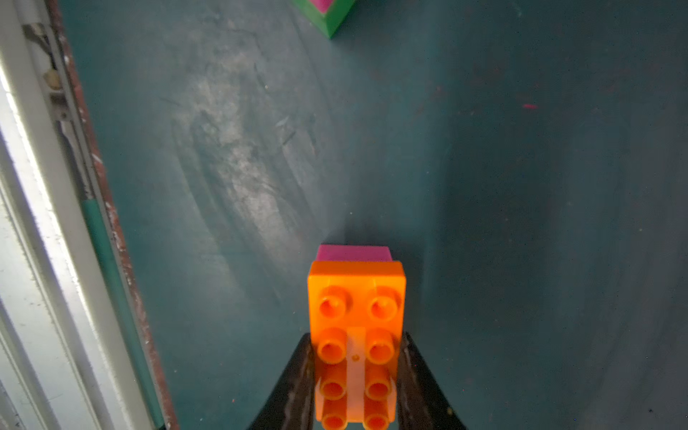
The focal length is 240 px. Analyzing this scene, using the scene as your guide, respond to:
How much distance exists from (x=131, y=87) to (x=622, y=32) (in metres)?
0.186

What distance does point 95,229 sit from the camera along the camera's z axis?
0.110 m

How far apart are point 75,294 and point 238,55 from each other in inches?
5.05

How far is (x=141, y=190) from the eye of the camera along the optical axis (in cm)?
10.2

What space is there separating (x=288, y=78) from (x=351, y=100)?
25mm

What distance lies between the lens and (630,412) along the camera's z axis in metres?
0.142

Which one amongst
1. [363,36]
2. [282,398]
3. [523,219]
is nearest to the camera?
[282,398]

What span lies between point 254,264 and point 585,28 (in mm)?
158

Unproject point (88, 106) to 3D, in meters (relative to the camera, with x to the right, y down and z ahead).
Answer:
(-0.100, -0.039, 0.094)

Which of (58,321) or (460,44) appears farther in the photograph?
(58,321)

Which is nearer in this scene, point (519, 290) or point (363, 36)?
point (363, 36)

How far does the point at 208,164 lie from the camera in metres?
0.100

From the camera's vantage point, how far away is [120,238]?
109 mm

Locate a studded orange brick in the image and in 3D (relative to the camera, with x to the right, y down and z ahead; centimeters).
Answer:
[356, 294], at (0.4, 2.4, 7.7)

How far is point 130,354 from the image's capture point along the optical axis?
0.129 metres

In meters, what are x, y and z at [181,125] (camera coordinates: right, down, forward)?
(-0.064, -0.033, 0.095)

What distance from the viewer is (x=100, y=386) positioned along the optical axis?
0.131 meters

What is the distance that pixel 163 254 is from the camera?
11.0 cm
